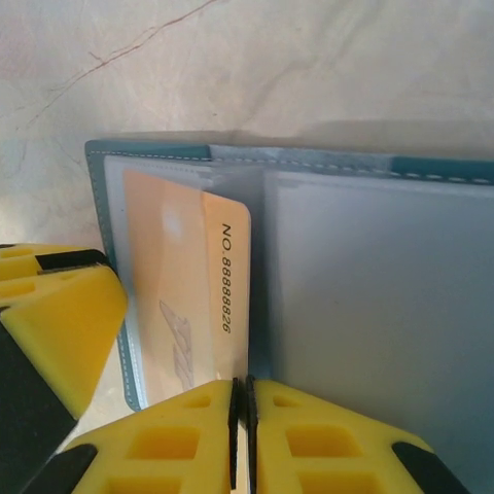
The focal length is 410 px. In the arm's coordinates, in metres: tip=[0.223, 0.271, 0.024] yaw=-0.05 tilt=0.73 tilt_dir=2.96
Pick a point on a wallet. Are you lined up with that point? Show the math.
Wallet: pixel (410, 277)
Going straight down, the gripper lands at: (267, 379)
Offset right in the picture ≈ 0.029 m
Offset up in the picture ≈ 0.038 m
Picture right, in the arm's axes = (cos(yaw), sin(yaw)) = (cos(-0.05), sin(-0.05)) = (0.999, -0.050)
Picture up, in the arm's axes = (-sin(yaw), cos(yaw)) = (0.050, 0.999)
Move = offset right × picture right + offset up × picture up = 0.029 × (0.999, -0.050) + 0.038 × (0.050, 0.999) = (0.031, 0.037) m
Target = tip + move = (0.223, 0.271) + (0.031, 0.037) = (0.254, 0.308) m
Distance to move = √(0.031² + 0.037²) = 0.048 m
Lined up (within 0.02 m)? 0.048 ≥ 0.02, so no
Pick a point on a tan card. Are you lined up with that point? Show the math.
Tan card: pixel (188, 234)
Going straight down, the gripper lands at: (267, 379)
Offset right in the picture ≈ -0.024 m
Offset up in the picture ≈ 0.034 m
Picture right, in the arm's axes = (cos(yaw), sin(yaw)) = (cos(-0.05), sin(-0.05)) = (0.999, -0.050)
Picture up, in the arm's axes = (-sin(yaw), cos(yaw)) = (0.050, 0.999)
Move = offset right × picture right + offset up × picture up = -0.024 × (0.999, -0.050) + 0.034 × (0.050, 0.999) = (-0.022, 0.035) m
Target = tip + move = (0.223, 0.271) + (-0.022, 0.035) = (0.201, 0.306) m
Distance to move = √((-0.022)² + 0.035²) = 0.041 m
Lined up (within 0.02 m)? 0.041 ≥ 0.02, so no
